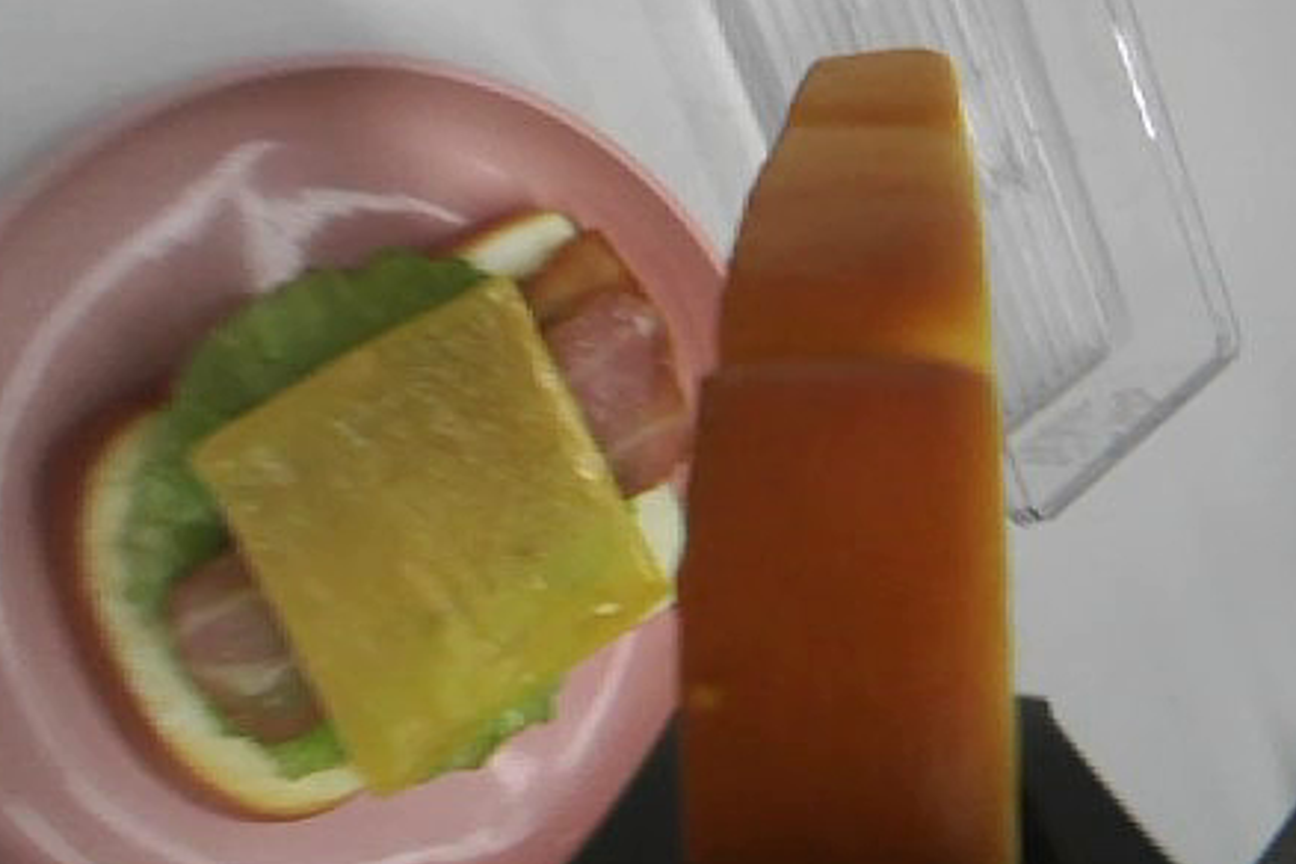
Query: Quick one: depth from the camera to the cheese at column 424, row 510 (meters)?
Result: About 0.307 meters.
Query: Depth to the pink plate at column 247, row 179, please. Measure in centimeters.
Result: Depth: 32.0 centimeters.
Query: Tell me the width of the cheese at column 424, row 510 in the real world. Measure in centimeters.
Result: Maybe 7.7 centimeters.
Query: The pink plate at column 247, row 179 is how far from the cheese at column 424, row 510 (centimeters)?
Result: It's about 8.4 centimeters.
